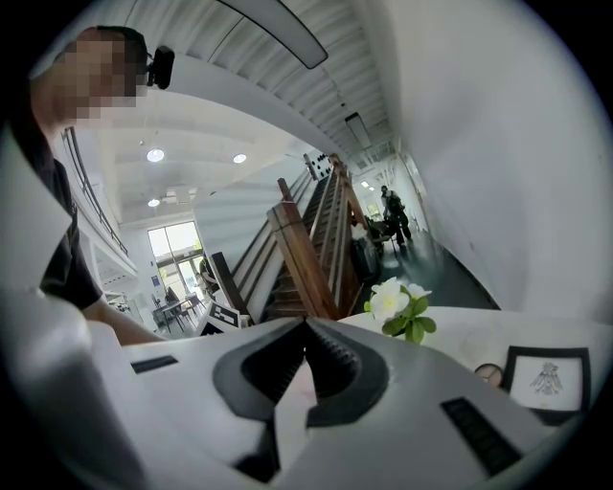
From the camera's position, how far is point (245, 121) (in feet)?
12.034

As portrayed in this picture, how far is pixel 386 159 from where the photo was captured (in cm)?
360.1

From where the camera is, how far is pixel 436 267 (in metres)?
1.638

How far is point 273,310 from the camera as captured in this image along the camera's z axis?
1.978 metres

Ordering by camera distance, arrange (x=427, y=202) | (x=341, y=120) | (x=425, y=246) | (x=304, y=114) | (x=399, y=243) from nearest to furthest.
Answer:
(x=304, y=114) < (x=341, y=120) < (x=427, y=202) < (x=425, y=246) < (x=399, y=243)

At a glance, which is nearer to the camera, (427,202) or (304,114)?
(304,114)

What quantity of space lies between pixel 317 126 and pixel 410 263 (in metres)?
2.770

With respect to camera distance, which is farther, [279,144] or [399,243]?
[279,144]

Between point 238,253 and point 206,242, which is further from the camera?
point 238,253

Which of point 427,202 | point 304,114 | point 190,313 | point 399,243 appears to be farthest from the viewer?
point 190,313

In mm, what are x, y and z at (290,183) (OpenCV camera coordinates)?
(-511, -1758, 3852)

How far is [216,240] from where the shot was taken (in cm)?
190.4

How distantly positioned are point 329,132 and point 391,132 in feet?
5.048

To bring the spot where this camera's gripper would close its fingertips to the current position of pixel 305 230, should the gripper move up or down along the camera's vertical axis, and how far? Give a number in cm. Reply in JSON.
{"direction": "up", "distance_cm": 15.6}

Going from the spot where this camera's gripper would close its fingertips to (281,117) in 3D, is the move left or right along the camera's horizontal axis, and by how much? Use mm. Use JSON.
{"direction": "left", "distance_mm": 320}

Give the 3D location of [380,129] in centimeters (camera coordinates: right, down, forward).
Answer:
(157.6, -254.2, 245.2)

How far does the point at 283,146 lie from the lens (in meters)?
5.484

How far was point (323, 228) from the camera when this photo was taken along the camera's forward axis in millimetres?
1509

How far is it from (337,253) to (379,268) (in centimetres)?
131.0

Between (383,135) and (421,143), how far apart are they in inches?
71.48

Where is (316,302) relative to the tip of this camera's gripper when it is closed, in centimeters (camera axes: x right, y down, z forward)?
(5.9, 33.4, 82.0)

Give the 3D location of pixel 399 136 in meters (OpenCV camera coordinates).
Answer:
(1.673, -2.008, 2.002)

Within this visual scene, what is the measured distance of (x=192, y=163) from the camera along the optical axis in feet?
13.874

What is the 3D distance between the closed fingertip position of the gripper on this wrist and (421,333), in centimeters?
20.6

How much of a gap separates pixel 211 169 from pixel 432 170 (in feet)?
23.860

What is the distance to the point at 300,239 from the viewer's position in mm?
897

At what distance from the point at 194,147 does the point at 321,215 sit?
577.8 centimetres
